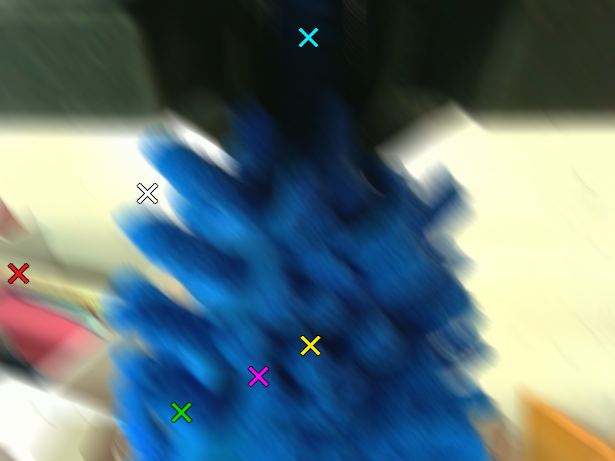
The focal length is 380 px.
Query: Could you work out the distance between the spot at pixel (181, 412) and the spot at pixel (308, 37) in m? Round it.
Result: Approximately 0.09 metres
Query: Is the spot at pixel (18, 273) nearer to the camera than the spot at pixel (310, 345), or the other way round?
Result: The spot at pixel (310, 345)
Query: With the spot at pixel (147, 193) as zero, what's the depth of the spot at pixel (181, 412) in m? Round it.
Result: Approximately -0.43 metres
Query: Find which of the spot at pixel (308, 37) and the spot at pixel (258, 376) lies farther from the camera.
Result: The spot at pixel (308, 37)
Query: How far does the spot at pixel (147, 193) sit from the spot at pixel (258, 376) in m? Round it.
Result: Approximately 0.48 metres
